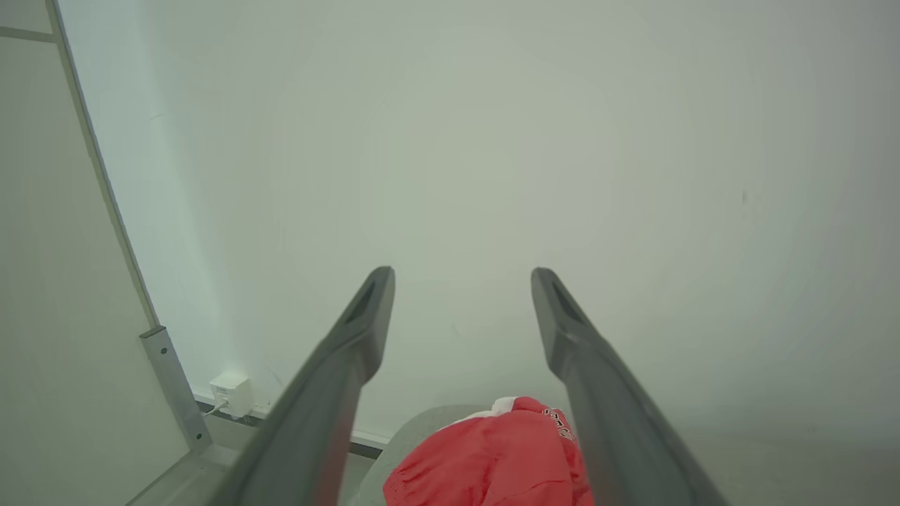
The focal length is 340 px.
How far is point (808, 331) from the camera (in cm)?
41.5
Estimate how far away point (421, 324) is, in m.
0.595
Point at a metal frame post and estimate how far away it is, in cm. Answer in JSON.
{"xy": [171, 386], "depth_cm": 67.5}
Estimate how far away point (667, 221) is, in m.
0.437
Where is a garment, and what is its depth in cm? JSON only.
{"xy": [491, 456], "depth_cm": 27.8}
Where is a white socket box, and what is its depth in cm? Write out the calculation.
Position in the image: (231, 394)
Edges: (226, 373), (239, 416)
Size in pixels = sqrt((239 - 226)^2 + (416 - 373)^2) = 45 px
True size ≈ 11.0 cm
Depth = focal length * true size / size in pixels = 340 * 11.0 / 45 = 83.1 cm
